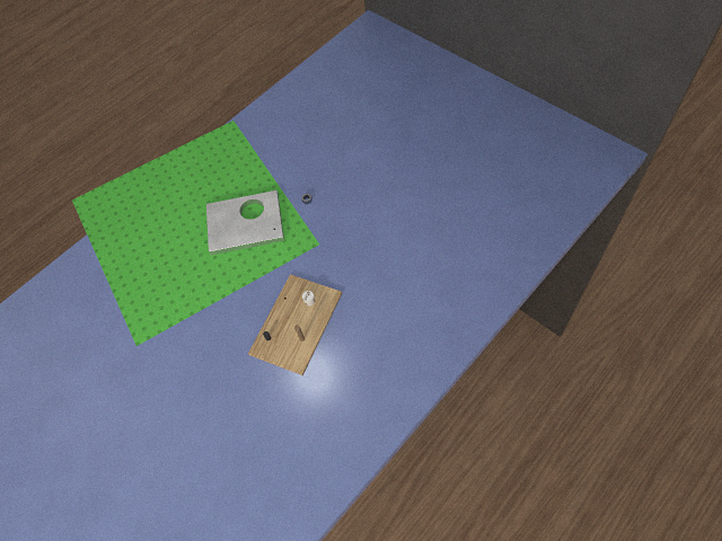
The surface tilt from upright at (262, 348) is 90°.
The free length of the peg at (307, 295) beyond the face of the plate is 2.1 centimeters.
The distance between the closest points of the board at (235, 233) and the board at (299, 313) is 8.4 centimeters.
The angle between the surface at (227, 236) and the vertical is 90°.
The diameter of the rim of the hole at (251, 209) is 5.1 centimeters.
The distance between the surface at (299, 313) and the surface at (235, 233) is 22.8 centimeters.
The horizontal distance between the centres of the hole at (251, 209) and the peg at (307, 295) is 24.9 centimeters.
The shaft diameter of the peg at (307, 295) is 2.1 centimeters.
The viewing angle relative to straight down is 30°.
